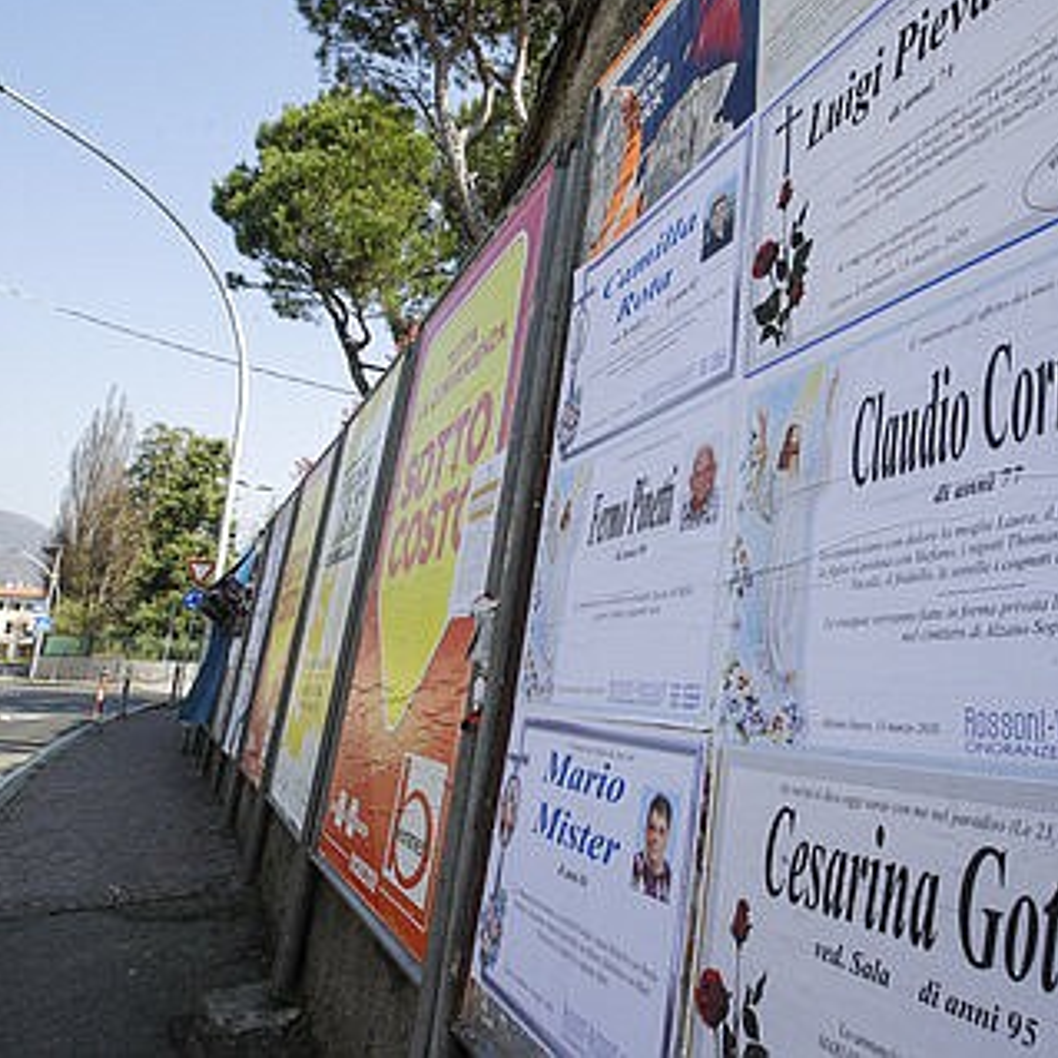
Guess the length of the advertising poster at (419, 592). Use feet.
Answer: Around 5 ft.
